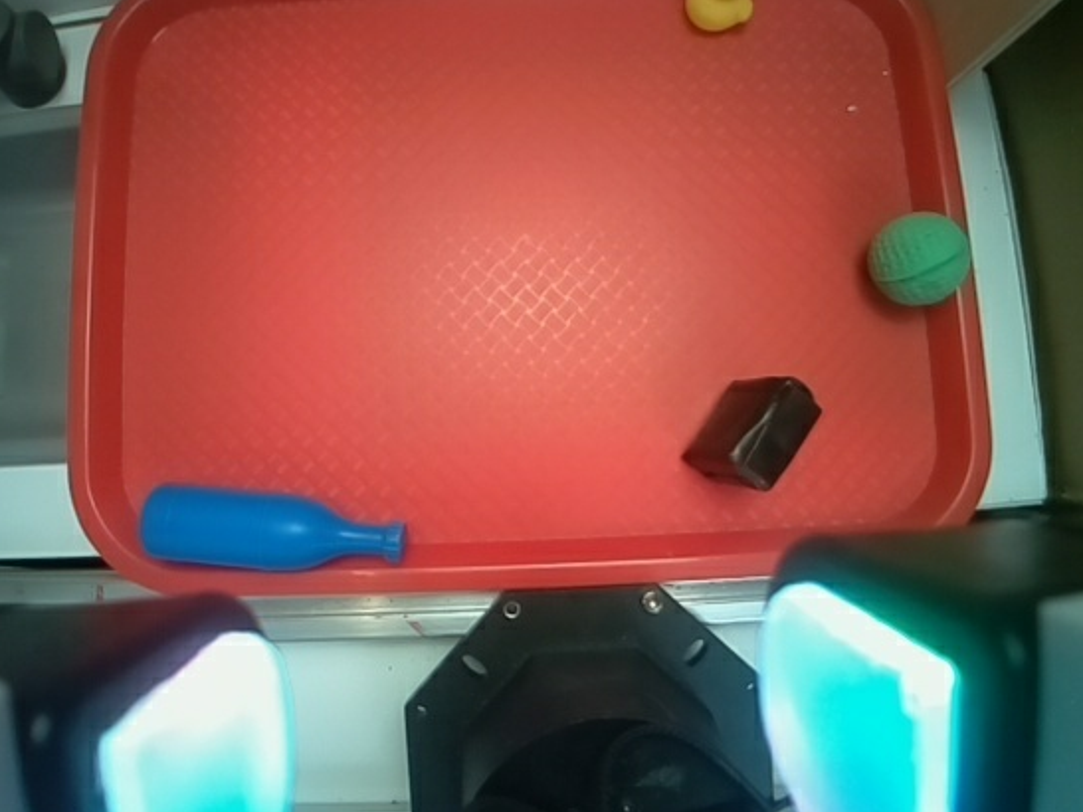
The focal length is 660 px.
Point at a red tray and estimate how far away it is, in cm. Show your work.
Location: (486, 232)
Endpoints: (73, 276), (865, 254)
Apparent size = √((865 − 73)² + (276 − 254)²) = 792 px
Real size ≈ 36.5 cm
Distance from the camera = focal length × real size ÷ apparent size = 660 × 36.5 ÷ 792 = 30.4 cm
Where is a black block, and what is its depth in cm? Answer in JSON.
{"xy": [749, 430], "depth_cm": 25.5}
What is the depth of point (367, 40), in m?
0.309
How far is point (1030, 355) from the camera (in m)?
0.303
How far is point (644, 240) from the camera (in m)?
0.302
